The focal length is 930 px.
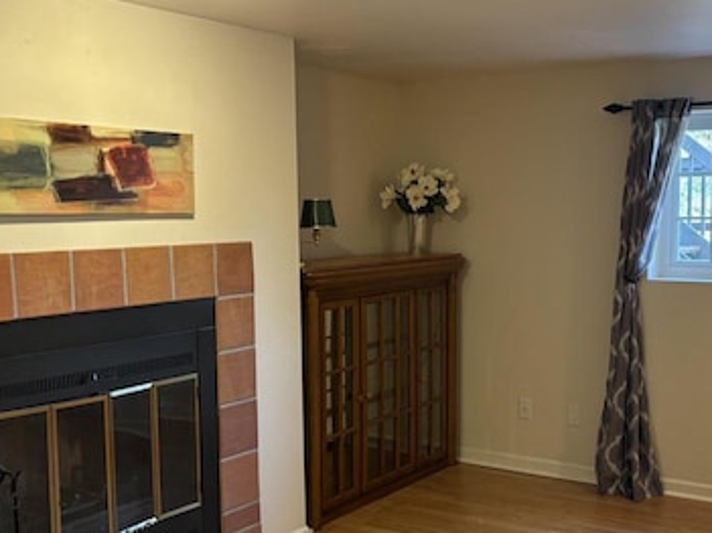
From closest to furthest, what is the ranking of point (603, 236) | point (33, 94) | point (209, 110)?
point (33, 94)
point (209, 110)
point (603, 236)

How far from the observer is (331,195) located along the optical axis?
4900 mm

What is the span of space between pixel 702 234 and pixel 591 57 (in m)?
1.03

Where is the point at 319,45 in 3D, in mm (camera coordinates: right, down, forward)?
(-148, -948, 4076)

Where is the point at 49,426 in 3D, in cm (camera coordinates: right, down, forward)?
(-97, 51, 306)

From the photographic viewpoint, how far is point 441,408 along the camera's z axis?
5157 millimetres

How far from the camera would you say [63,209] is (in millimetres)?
3085

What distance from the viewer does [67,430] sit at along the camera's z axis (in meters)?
3.13

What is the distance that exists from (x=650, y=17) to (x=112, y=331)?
87.9 inches

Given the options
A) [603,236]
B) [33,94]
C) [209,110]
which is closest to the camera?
[33,94]

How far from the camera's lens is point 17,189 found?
2.96m

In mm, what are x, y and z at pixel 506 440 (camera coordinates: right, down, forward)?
(845, 983, 5129)

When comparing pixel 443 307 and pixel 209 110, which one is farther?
pixel 443 307

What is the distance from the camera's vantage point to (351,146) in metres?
5.02

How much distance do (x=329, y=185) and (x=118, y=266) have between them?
182cm

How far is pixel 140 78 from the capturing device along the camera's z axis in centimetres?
334

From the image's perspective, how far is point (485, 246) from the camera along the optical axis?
5128 millimetres

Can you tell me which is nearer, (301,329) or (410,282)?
(301,329)

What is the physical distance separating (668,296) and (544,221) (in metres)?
0.79

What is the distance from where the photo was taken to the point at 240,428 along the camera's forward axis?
12.2 ft

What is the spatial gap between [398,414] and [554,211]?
1354 mm

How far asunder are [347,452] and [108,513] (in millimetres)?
1496

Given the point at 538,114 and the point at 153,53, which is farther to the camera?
the point at 538,114
